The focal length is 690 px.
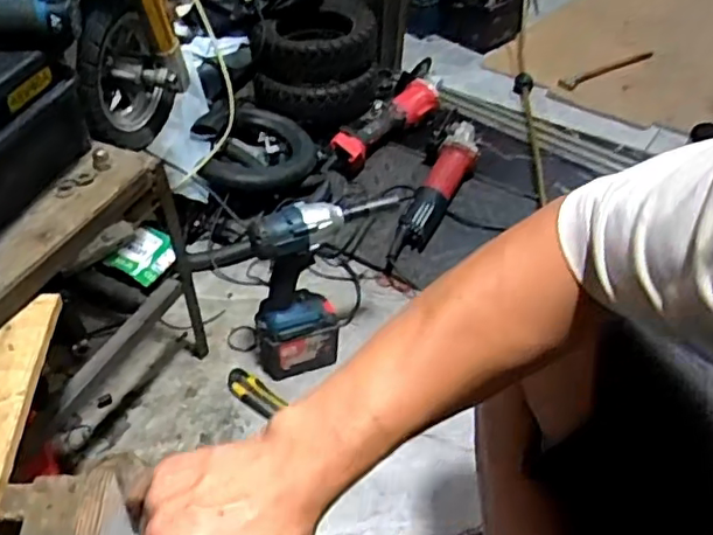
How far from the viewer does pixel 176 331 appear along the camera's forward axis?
3.679ft

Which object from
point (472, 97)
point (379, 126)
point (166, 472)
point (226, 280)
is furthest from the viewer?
point (472, 97)

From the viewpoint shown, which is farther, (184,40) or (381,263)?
(184,40)

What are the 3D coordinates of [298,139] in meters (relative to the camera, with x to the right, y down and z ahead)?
(-0.122, -0.266, 1.437)

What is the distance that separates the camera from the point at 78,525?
20.83 inches

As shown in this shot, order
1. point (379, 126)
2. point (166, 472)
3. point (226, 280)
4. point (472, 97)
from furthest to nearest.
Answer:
point (472, 97), point (379, 126), point (226, 280), point (166, 472)

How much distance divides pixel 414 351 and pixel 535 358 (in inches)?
2.97

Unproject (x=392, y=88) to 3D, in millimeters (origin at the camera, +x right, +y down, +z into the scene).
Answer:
(79, -397, 1547)

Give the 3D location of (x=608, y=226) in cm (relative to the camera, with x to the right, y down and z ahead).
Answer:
(14.2, -2.3, 40.4)

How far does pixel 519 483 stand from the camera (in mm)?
579

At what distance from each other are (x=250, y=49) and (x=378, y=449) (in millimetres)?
1177

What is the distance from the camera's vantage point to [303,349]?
1.020 meters

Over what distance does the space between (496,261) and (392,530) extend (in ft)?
1.846

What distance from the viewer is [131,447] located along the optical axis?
0.958 metres

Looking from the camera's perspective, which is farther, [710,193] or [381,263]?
[381,263]

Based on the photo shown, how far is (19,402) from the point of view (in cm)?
60.0

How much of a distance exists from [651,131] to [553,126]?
0.191 metres

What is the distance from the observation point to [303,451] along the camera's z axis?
0.416 metres

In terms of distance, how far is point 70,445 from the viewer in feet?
3.120

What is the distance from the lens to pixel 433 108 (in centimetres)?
146.9

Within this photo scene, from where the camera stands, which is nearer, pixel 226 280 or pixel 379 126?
pixel 226 280

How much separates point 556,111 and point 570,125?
0.060 metres

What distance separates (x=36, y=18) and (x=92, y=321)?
57.4 centimetres
